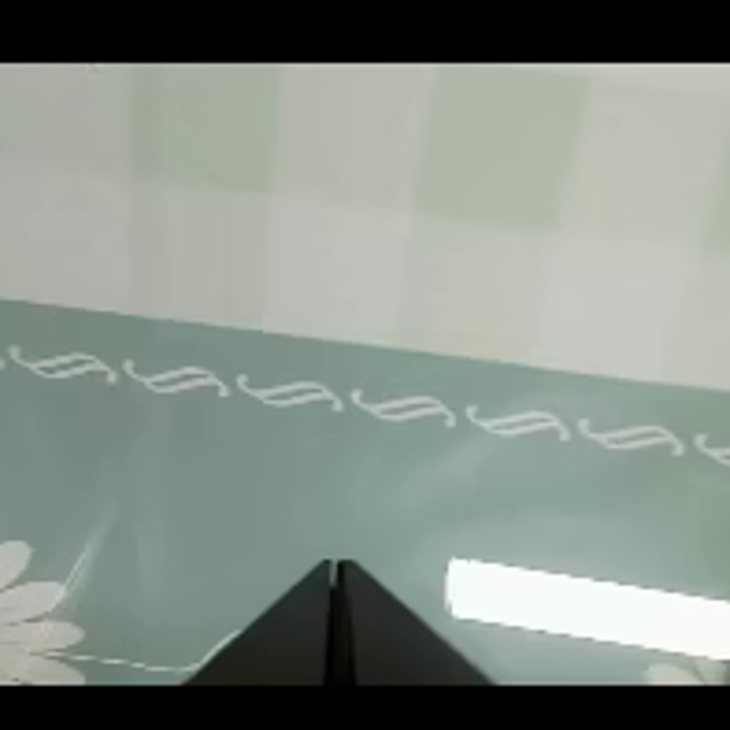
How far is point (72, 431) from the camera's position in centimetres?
28.4

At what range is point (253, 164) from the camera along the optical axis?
245 mm

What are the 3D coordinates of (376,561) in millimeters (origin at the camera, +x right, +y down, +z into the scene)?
(4, 72, 306)

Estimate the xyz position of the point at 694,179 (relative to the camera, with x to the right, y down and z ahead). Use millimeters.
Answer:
(92, -51, 246)

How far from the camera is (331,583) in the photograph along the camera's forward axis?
176 mm

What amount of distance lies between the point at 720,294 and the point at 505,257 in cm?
6.5

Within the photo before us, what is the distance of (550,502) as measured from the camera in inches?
11.53

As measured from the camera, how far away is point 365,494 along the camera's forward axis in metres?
0.29

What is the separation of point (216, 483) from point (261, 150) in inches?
4.53

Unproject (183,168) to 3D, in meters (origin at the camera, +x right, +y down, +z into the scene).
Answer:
(-0.052, -0.056, 0.246)

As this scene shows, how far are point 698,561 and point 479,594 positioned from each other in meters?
0.08

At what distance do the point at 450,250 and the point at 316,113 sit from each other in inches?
2.16

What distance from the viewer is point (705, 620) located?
1.027 feet

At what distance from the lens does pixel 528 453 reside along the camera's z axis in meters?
0.28

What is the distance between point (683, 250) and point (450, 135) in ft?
0.25

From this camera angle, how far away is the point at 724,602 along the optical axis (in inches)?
12.15

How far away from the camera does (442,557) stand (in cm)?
30.5

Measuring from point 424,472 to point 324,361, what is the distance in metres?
0.05
